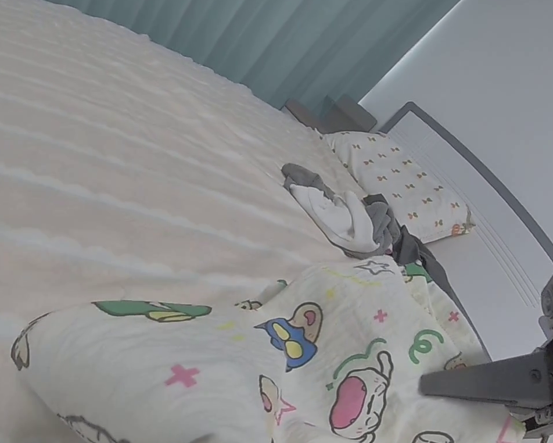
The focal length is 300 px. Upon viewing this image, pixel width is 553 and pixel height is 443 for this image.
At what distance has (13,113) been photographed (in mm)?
274

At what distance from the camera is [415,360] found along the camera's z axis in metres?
0.162

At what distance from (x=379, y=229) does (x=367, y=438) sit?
50.1cm

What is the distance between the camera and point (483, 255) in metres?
1.106

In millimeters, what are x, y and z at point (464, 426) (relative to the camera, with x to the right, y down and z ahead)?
(108, 101, 127)

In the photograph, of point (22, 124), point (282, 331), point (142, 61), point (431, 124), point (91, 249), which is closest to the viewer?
point (282, 331)

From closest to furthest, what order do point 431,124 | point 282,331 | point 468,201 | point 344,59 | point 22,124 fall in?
point 282,331 → point 22,124 → point 468,201 → point 431,124 → point 344,59

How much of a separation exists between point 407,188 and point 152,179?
112.1 cm

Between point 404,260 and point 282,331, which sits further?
point 404,260

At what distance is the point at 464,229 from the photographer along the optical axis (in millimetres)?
1170

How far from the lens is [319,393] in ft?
0.503

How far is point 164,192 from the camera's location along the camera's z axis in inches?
13.48

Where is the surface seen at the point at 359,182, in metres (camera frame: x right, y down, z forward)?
(0.332, -0.162, 1.235)

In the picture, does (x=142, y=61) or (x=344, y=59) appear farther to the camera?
(x=344, y=59)

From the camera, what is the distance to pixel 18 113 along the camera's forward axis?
27.9 cm

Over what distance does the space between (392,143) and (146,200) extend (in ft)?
4.713

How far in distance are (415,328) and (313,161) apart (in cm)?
84.8

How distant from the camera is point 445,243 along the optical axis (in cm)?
122.0

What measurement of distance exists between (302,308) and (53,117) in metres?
0.369

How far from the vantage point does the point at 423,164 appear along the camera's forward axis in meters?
1.423

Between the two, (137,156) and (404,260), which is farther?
(404,260)

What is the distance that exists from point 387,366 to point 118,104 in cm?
50.2

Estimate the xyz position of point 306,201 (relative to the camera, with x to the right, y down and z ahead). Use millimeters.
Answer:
(58, -39, 590)
